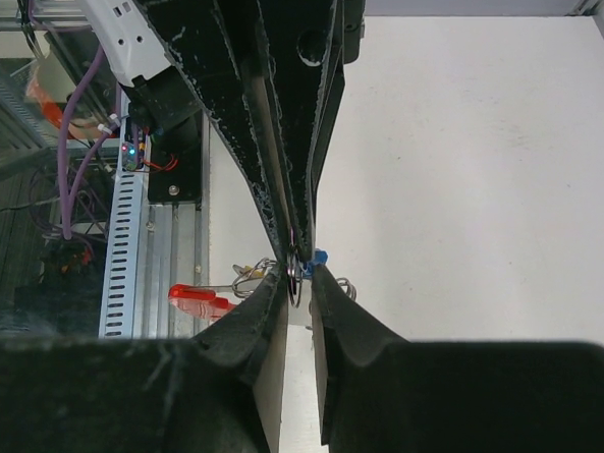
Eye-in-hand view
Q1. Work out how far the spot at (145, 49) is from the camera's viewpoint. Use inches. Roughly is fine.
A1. Approximately 16 in

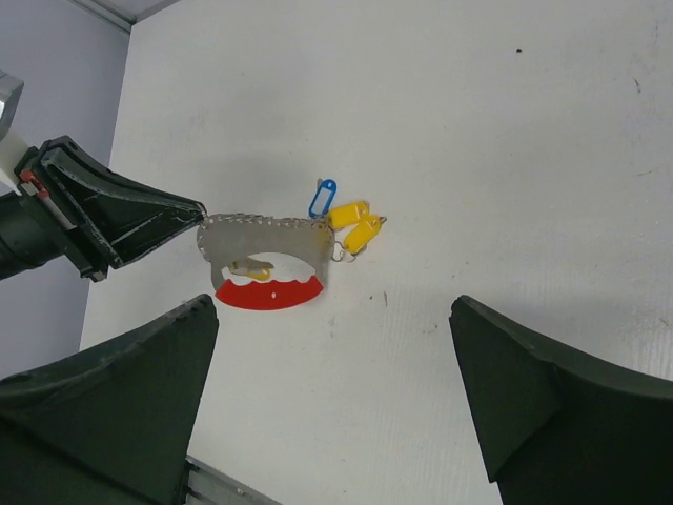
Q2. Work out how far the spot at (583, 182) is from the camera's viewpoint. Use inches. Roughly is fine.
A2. Approximately 12 in

